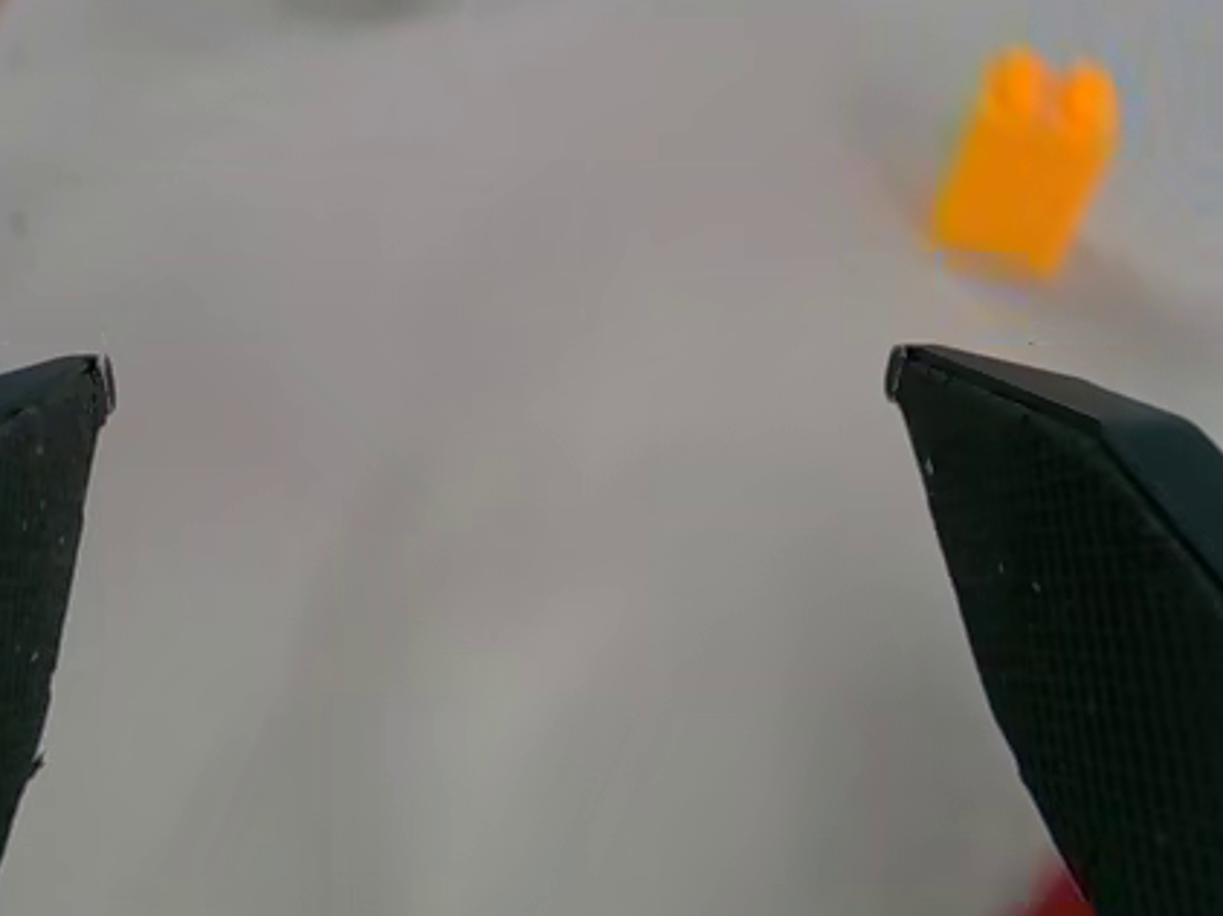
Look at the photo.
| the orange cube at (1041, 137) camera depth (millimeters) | 256 |
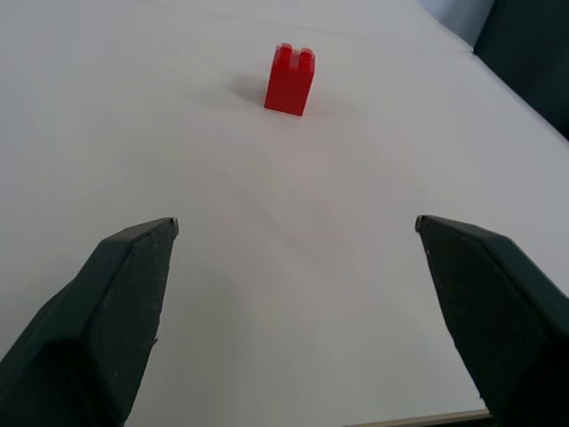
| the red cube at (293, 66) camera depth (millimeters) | 246 |
